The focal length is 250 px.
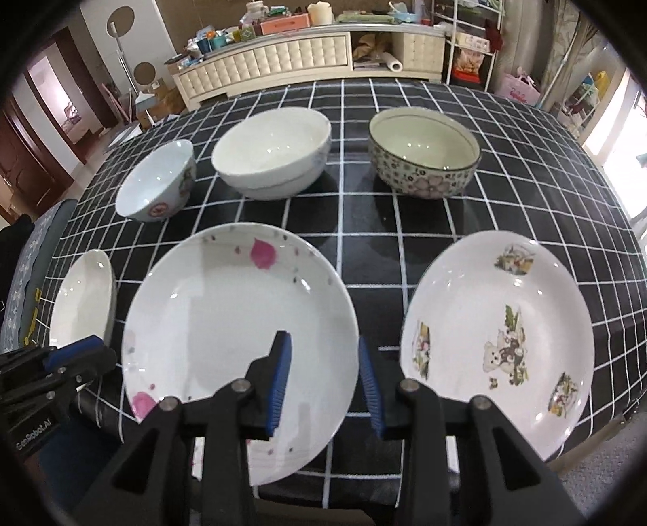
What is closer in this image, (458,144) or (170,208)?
(458,144)

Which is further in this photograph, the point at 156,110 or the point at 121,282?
the point at 156,110

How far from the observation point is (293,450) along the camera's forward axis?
4.58 inches

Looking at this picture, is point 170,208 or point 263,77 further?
point 263,77

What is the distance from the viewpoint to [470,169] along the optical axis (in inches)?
6.16

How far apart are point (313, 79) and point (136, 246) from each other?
1523 mm

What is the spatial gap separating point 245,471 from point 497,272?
0.203 meters

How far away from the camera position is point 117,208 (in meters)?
0.199

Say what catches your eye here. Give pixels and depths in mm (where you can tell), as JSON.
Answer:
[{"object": "white grid", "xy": [356, 251], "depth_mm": 199}, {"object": "cream tufted cabinet", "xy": [275, 60]}]

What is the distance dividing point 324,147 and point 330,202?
5.6 centimetres

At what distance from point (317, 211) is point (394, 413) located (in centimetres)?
18.7

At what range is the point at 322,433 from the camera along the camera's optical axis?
0.381ft

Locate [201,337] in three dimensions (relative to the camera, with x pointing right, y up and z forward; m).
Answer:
(-0.098, -0.050, 0.176)

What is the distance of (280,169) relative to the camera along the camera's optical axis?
173 mm

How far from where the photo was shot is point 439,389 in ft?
0.451

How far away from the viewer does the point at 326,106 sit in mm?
311

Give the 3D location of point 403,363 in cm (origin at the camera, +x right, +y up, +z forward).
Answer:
(4.4, -4.9, 12.6)

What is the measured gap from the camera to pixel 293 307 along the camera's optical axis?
0.567 ft
